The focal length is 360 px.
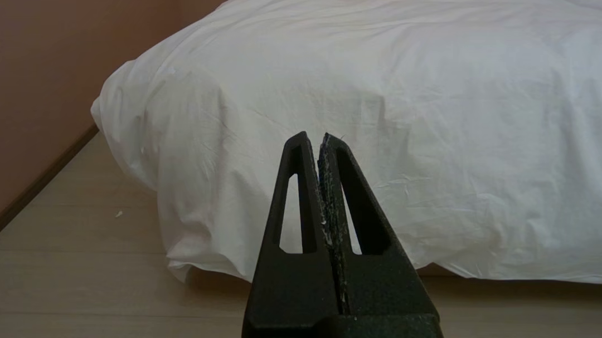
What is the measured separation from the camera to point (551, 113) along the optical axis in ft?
1.923

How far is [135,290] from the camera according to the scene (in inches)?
34.80

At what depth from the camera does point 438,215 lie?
23.95 inches

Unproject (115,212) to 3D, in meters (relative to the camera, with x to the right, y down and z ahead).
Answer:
(-0.587, 0.139, 1.125)

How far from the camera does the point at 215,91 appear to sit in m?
0.595

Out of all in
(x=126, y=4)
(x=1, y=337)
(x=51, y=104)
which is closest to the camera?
(x=1, y=337)

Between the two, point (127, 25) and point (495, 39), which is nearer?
point (495, 39)

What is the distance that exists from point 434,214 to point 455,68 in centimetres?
24.3

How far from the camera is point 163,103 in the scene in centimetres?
62.6

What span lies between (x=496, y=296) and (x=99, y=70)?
1719mm

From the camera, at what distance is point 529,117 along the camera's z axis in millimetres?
586

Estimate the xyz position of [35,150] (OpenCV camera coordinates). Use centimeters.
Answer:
(-91.2, -6.3, 120.5)

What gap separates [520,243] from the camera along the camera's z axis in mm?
647

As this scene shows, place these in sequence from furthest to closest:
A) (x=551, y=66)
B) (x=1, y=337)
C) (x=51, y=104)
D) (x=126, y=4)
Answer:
(x=126, y=4), (x=51, y=104), (x=1, y=337), (x=551, y=66)

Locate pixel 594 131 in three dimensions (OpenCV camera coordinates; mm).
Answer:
(472, -61, 586)

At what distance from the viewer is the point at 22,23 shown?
3.706 feet

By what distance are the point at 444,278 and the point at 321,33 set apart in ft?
2.118

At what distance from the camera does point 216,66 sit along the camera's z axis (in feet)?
2.011

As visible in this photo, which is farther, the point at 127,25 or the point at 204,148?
the point at 127,25

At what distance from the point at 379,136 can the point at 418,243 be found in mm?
210

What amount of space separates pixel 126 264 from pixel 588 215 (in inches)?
40.09

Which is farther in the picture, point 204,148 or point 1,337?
point 1,337

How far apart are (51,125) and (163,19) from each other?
53.49 inches
